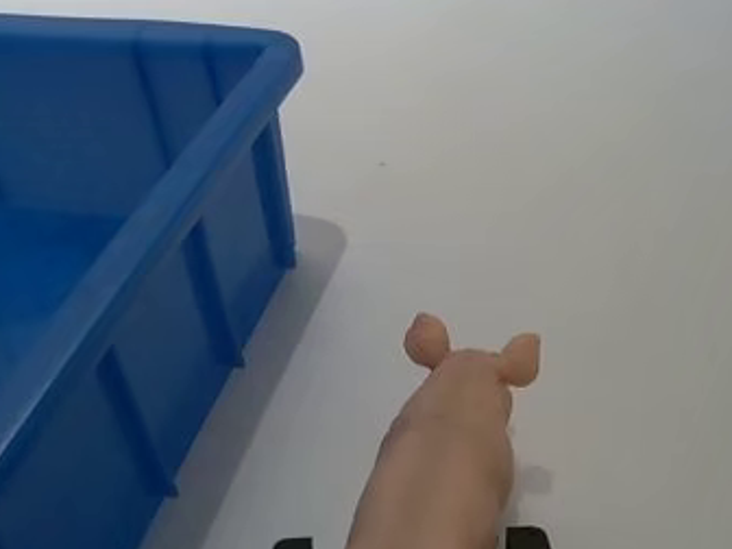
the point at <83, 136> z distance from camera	28.9 centimeters
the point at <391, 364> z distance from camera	25.4 centimeters
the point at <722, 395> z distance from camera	23.6 centimeters
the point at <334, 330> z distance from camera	26.6 centimeters
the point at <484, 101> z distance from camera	36.4 centimeters
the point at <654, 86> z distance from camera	36.3 centimeters
